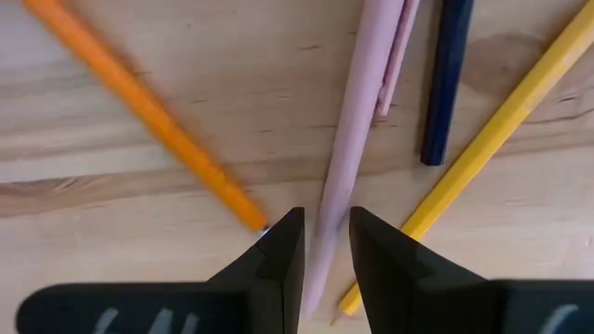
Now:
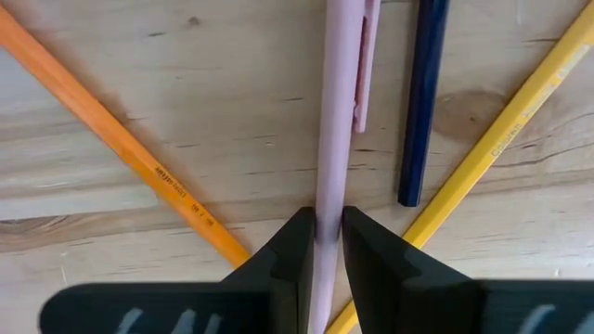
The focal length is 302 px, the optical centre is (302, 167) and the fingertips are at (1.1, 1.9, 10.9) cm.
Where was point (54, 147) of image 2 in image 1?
[62, 105]
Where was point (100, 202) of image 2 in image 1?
[111, 163]
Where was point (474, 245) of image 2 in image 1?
[500, 210]
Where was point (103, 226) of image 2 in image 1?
[115, 189]
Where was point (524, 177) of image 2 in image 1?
[560, 135]
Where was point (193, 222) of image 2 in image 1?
[205, 184]
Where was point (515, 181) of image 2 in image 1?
[549, 139]
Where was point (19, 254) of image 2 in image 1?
[33, 217]
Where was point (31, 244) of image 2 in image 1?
[44, 207]
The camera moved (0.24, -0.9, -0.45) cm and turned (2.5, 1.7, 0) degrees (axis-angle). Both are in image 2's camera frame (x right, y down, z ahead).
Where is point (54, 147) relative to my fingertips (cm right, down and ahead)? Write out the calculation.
Match in image 1: (62, 105)
Lens distortion: small
Without the rotation = (62, 105) rotated by (-2.5, -1.7, 0) degrees = (49, 117)
Disparity in y = 117 - 147 = -30 px
Pixels from centre = 117 - 167 = -50 px
Depth = (focal length * move down - pixels from centre * move ahead) / disparity = (302 * (-0.9) - (-50) * (-0.45)) / (-30) = (-271.8 - 22.5) / (-30) = -294.3 / (-30) = 9.8 cm
Right of the camera: about -8.2 cm
Down from the camera: about -0.6 cm
Offset = (right, down, depth) - fingertips = (-8.2, -0.6, 9.8) - (1.1, 1.9, 10.9) = (-9.3, -2.5, -1.1) cm
Is that point where the fingertips would close? no
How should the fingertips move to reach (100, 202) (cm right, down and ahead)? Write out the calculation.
Match in image 1: (111, 163)
Lens distortion: small
Without the rotation = (111, 163) rotated by (-2.5, -1.7, 0) degrees = (98, 176)
Disparity in y = 176 - 202 = -26 px
Pixels from centre = 176 - 167 = 9 px
Depth = (focal length * move down - pixels from centre * move ahead) / disparity = (302 * (-0.9) - 9 * (-0.45)) / (-26) = (-271.8 - (-4.05)) / (-26) = -267.75 / (-26) = 10.3 cm
Right of the camera = (x - centre x) * depth / focal length = (100 - 302) * 10.3 / 302 = -6.9 cm
Down from the camera = (y - centre y) * depth / focal length = (202 - 167) * 10.3 / 302 = 1.2 cm
Offset = (right, down, depth) - fingertips = (-6.9, 1.2, 10.3) - (1.1, 1.9, 10.9) = (-8.0, -0.7, -0.6) cm
Is that point where the fingertips would close? no
